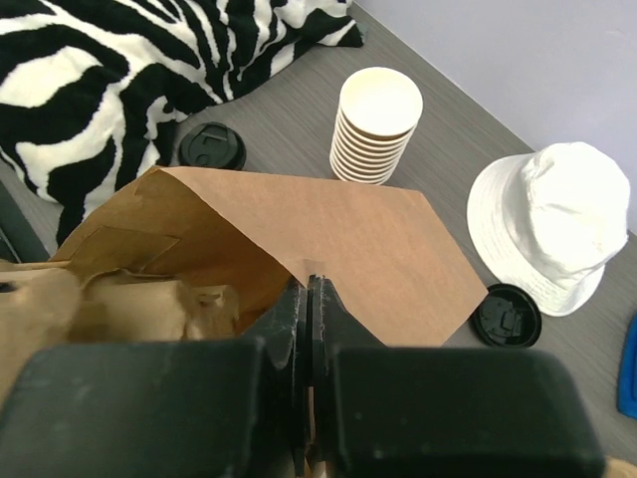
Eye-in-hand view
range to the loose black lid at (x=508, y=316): 53 cm
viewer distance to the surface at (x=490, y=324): 52 cm
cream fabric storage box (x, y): cream fabric storage box not found
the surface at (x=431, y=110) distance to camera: 68 cm
